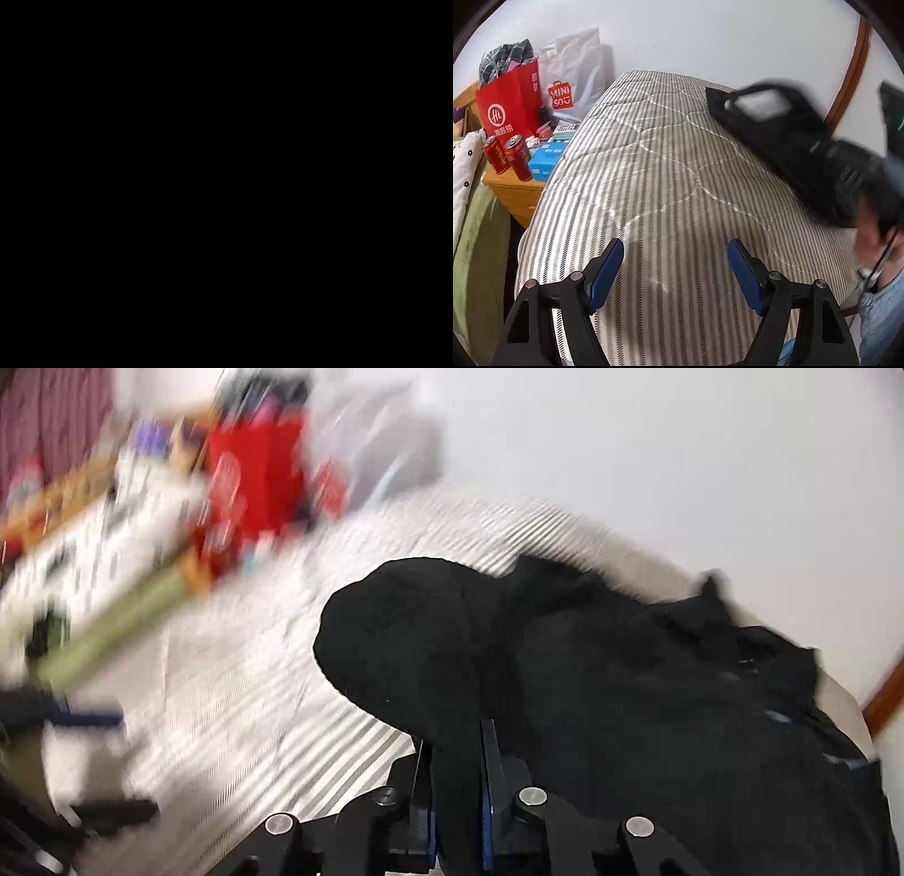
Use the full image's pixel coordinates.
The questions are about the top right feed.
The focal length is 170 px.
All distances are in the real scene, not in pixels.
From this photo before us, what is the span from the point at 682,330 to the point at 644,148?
199 mm

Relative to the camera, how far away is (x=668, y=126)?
254mm

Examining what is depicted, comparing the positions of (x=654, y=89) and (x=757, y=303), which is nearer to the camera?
(x=757, y=303)

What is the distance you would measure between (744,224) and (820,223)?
154 mm

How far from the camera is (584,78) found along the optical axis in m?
0.37

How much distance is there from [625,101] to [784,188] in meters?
0.31

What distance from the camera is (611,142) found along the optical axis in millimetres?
205

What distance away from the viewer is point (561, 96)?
373 millimetres

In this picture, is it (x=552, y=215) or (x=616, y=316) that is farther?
(x=552, y=215)

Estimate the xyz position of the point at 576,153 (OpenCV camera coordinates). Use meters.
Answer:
(-0.121, -0.050, 0.182)

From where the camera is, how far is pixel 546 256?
4.17 inches

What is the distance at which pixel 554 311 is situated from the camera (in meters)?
0.08

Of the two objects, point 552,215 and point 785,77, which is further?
point 785,77

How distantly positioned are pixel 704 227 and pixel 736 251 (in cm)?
6.0

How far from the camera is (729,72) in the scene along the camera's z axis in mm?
469

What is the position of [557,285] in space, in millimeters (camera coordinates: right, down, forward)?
(-58, 45, 61)

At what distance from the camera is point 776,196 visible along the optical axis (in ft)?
0.67
